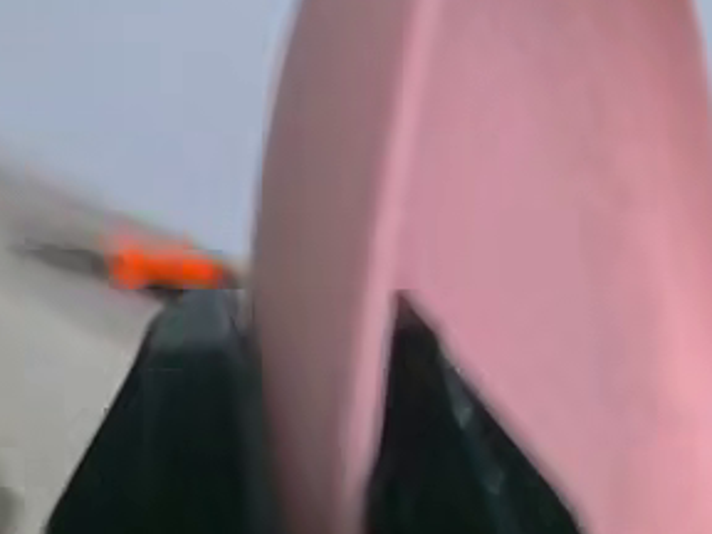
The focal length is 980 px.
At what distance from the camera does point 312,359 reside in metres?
0.07

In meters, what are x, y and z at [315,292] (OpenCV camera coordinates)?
(-0.003, 0.002, 0.069)

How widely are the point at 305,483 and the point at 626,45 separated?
16.0cm

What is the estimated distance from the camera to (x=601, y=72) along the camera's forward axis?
0.20 m

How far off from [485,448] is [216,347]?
0.75 inches

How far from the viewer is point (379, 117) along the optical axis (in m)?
0.07

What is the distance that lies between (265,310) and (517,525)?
2.2 cm

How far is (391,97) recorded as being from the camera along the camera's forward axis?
2.67 inches

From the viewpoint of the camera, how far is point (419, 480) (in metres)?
0.06

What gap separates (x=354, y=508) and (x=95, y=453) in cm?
1.8

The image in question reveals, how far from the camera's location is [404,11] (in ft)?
0.23

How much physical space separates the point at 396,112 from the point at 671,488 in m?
0.18

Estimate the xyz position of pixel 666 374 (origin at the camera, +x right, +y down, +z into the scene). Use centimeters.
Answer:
(6.6, 2.3, 23.0)

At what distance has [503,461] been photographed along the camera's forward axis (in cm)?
6.6

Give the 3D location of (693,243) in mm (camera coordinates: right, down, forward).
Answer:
(74, -5, 235)

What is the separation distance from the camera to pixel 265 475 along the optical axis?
6.2 centimetres

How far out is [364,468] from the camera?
66mm
